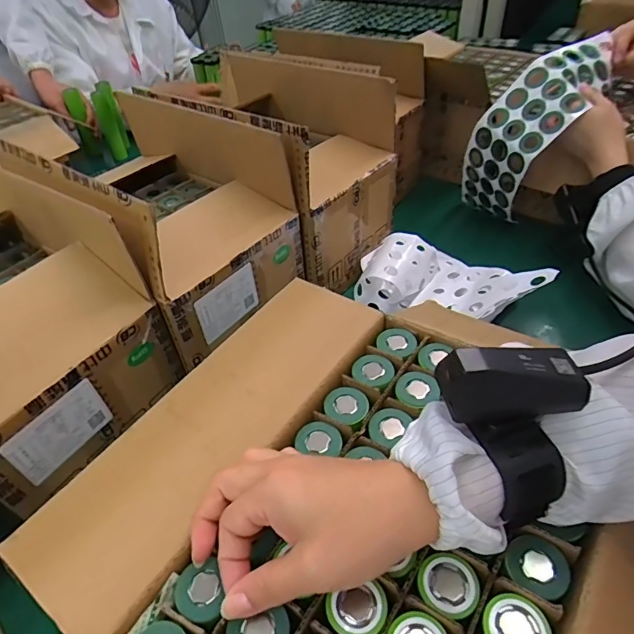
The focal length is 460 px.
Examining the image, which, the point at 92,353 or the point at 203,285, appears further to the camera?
the point at 203,285

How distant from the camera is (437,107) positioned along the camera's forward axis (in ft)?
2.555

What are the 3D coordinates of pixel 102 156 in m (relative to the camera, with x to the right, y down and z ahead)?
(-0.477, -0.357, 1.018)

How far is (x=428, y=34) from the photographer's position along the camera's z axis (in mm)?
958

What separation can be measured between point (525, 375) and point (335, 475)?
10.6 centimetres

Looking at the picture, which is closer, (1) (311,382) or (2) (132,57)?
(1) (311,382)

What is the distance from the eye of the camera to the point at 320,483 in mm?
230

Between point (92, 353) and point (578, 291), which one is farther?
point (578, 291)

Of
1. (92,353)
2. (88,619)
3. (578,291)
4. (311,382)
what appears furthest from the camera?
(578,291)

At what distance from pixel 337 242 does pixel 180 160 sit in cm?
23.1

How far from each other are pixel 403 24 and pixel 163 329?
1.044 metres

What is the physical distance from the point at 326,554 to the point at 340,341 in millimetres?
184

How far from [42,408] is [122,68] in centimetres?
107.2

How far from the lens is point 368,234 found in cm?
63.9

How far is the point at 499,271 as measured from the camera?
23.63 inches

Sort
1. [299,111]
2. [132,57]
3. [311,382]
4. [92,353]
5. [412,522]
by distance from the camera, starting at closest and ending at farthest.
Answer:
[412,522] < [311,382] < [92,353] < [299,111] < [132,57]

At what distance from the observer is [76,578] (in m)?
0.261

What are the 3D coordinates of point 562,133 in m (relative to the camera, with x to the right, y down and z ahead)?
(0.312, -0.234, 0.583)

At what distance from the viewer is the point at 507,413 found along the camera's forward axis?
23.0 cm

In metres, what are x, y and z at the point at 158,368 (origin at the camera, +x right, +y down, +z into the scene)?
(-0.159, 0.051, 0.461)

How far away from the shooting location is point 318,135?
0.663 meters

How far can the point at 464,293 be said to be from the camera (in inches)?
23.71

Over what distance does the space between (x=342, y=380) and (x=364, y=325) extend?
0.054 metres
